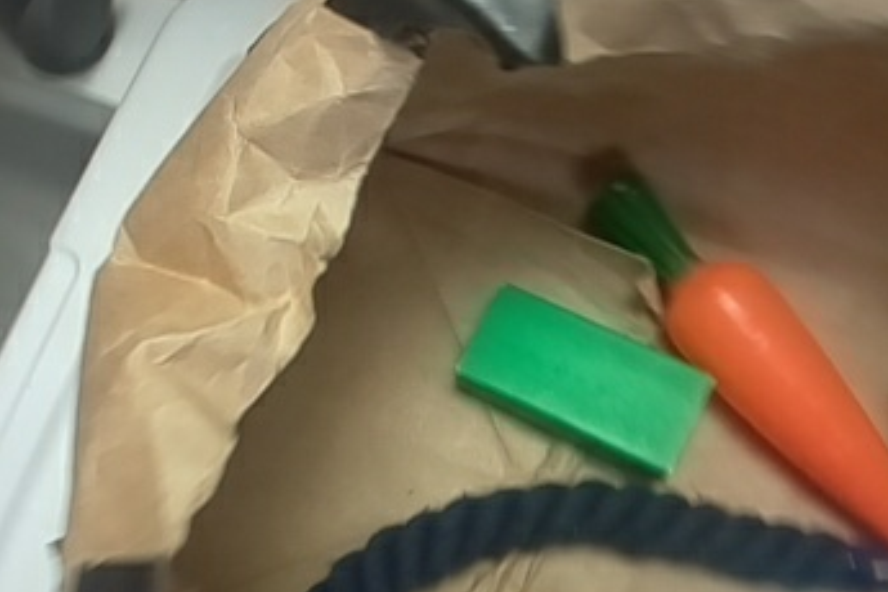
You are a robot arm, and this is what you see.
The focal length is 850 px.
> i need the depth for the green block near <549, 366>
around 8.6 inches
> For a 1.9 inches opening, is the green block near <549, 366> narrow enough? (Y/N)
Y
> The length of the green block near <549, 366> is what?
around 2.3 inches
